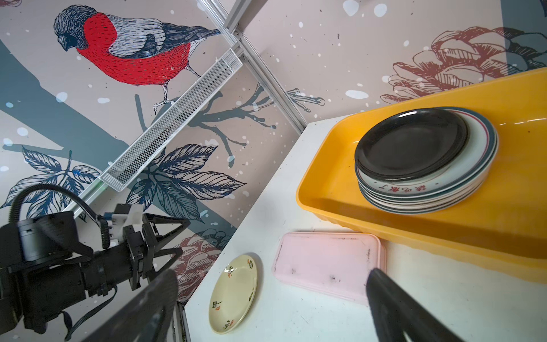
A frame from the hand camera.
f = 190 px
the pink box located at (x=327, y=262) camera depth (centimetres) = 31.0
lateral move to align with the black plate located at (x=418, y=139) (centimetres; positive means right) = +23.4
offset from gripper axis to the cream plate located at (x=234, y=291) (centimetres; positive means right and down) = (-8.6, +35.6)
jaw tips to the yellow plastic bin located at (x=489, y=232) forward along the tool axis (centimetres) = 10.7
the yellow plastic bin located at (x=489, y=232) lateral offset from jaws (centimetres; use signs: + is right) = +26.0
the pink box located at (x=327, y=262) side relative to gripper (left/right) = right
